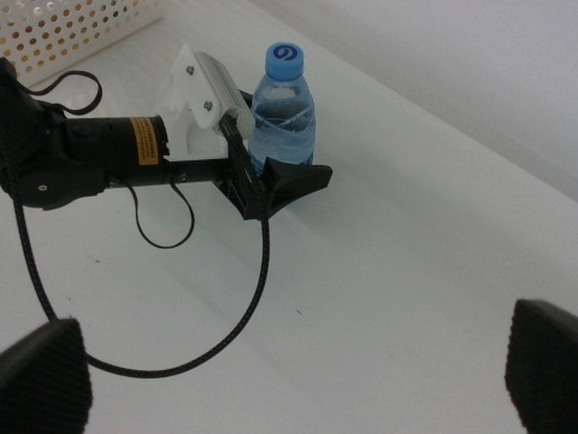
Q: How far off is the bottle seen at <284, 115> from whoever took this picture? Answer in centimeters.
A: 48.4
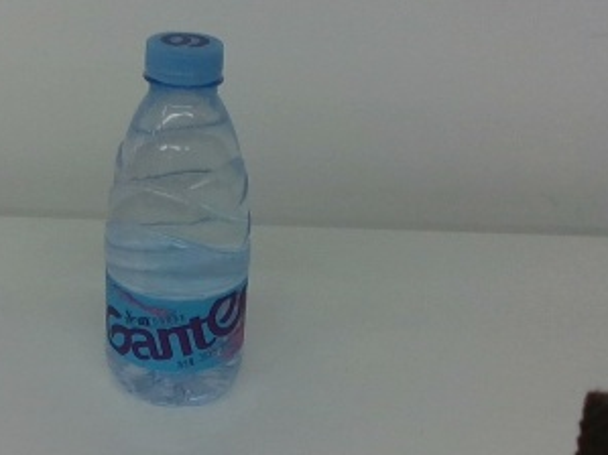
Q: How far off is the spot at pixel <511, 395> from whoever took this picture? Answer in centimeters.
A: 48.1
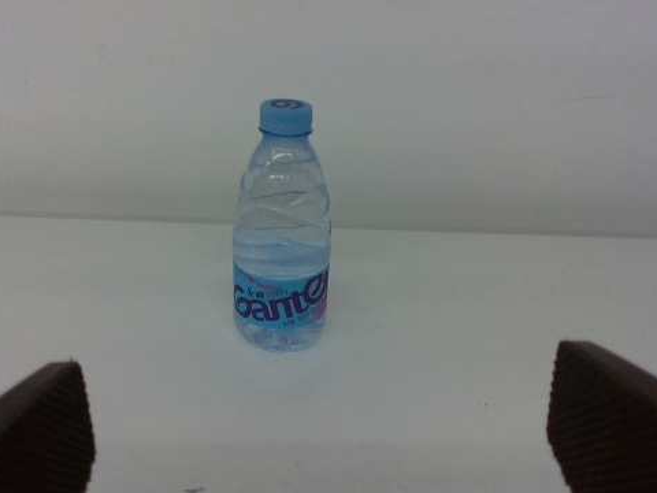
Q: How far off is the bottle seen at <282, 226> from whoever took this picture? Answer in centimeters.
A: 38.8
